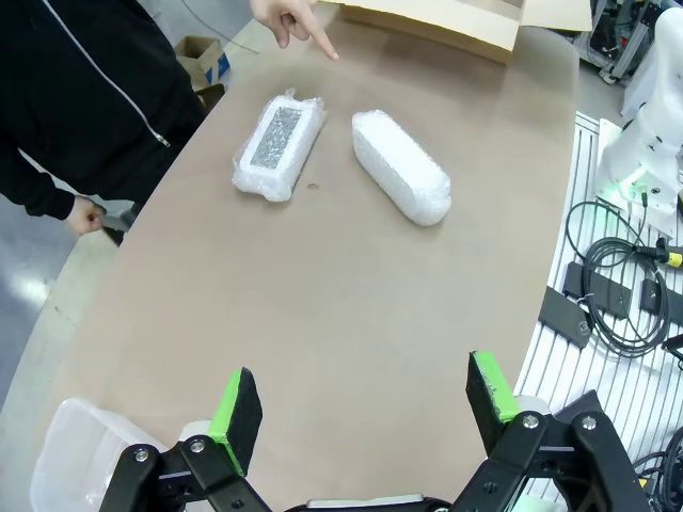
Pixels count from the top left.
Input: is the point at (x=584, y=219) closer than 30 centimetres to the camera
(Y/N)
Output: N
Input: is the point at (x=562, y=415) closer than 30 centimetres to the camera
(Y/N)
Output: N
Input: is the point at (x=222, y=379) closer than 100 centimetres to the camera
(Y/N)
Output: Y
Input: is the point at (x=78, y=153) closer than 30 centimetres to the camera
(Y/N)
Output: N
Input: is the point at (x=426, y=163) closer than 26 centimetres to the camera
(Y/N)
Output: N
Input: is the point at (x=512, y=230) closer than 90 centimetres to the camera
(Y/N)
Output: Y
